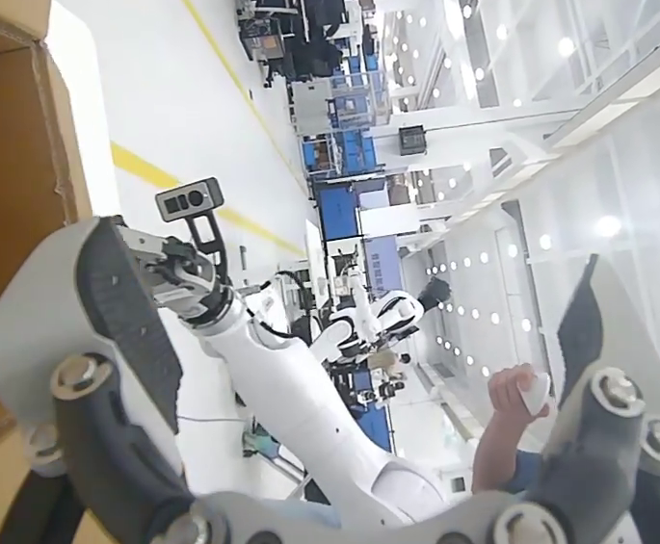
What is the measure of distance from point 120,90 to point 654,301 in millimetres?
5078

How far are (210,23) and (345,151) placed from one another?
371.3 centimetres

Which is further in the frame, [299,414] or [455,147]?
[455,147]

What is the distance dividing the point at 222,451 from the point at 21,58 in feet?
9.644

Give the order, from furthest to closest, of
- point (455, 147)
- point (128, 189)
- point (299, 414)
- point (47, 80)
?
point (455, 147)
point (128, 189)
point (299, 414)
point (47, 80)

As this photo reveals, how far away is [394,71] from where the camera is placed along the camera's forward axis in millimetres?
7347

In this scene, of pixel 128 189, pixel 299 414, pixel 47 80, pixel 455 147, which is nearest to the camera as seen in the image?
pixel 47 80

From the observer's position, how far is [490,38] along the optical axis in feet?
22.124

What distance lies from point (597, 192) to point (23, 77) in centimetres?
600.0

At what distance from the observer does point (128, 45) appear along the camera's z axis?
224.7 centimetres

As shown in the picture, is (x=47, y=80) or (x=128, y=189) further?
(x=128, y=189)

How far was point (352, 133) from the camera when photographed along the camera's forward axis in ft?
23.419

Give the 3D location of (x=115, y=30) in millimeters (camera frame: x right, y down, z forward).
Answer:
(-1004, -1122, 2114)

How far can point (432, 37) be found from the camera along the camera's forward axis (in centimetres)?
699.5

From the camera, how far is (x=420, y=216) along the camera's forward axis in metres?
7.767

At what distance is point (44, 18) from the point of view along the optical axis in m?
0.315

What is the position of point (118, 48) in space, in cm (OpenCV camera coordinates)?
(-99.3, -104.0, 213.1)

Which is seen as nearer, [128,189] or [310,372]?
[310,372]

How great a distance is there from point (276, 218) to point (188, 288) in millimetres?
4854

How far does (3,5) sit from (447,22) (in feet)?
24.890

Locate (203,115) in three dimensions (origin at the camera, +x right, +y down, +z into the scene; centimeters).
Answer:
(-90.5, -112.4, 330.0)

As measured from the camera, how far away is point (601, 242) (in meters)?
5.211

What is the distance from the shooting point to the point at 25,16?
29.8 centimetres
